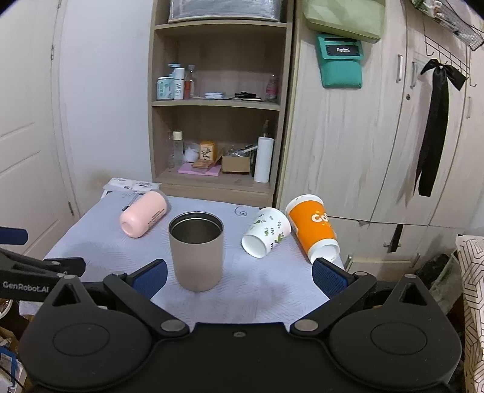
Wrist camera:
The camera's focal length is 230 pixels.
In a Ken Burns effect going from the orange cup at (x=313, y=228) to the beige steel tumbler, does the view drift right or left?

left

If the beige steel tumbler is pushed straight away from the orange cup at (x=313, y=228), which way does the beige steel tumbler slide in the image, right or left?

left

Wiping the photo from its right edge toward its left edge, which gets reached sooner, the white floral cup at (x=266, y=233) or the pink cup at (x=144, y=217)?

the white floral cup

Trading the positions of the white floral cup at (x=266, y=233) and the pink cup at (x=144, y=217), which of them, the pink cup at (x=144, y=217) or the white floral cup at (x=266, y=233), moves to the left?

the white floral cup

